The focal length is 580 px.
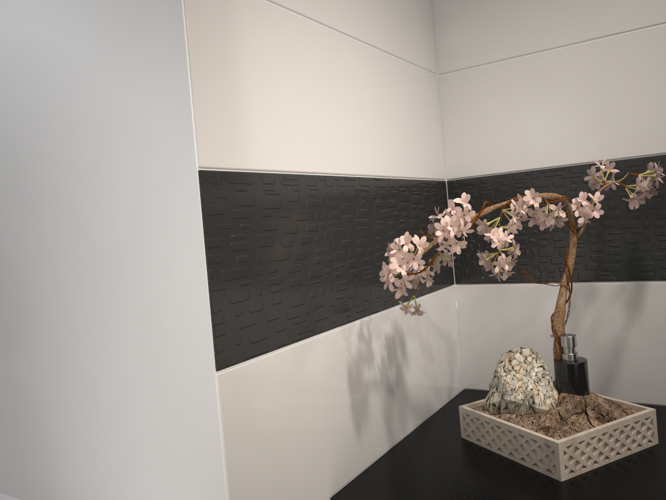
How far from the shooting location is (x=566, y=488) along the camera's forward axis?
95 centimetres

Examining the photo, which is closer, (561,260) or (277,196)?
(277,196)

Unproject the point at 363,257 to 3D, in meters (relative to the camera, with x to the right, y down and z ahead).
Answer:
(0.06, 0.05, 1.14)

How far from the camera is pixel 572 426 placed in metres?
1.04

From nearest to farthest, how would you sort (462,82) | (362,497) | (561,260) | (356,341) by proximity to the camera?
(362,497), (356,341), (561,260), (462,82)

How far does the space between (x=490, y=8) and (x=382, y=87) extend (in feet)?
1.39

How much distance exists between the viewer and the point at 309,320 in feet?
3.20

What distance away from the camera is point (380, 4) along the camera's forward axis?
128 centimetres

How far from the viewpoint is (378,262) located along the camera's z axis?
1.19m

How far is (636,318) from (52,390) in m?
1.22

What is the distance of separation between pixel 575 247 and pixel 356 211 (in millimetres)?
464

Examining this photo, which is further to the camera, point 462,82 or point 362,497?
point 462,82

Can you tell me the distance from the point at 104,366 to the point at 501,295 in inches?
38.2

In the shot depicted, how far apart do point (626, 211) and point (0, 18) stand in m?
1.33

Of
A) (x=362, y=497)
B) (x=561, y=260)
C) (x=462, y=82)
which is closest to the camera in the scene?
(x=362, y=497)

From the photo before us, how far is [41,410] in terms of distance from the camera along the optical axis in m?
1.03

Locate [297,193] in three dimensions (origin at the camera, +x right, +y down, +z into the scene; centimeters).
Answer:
(-6, -6, 97)

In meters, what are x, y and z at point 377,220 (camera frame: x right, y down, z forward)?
(0.09, -0.02, 1.20)

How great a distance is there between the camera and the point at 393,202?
1.27 meters

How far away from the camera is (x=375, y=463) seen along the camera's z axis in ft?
3.66

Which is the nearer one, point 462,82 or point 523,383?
point 523,383

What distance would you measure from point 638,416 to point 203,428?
2.61ft

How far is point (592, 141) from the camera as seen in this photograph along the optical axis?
1338 mm
